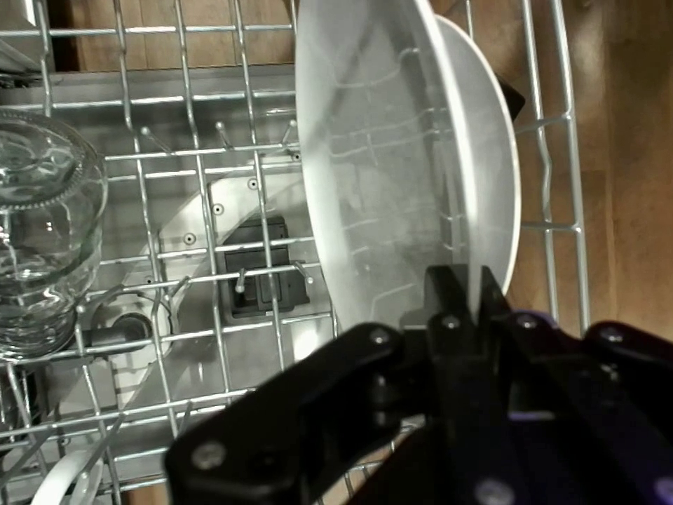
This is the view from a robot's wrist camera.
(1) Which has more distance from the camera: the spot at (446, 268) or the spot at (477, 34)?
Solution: Measured from the camera, the farther of the spot at (477, 34) and the spot at (446, 268) is the spot at (477, 34).
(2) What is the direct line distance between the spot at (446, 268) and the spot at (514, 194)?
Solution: Between the spot at (446, 268) and the spot at (514, 194), the distance is 7.7 cm.
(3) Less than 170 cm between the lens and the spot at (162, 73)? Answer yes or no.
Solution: yes
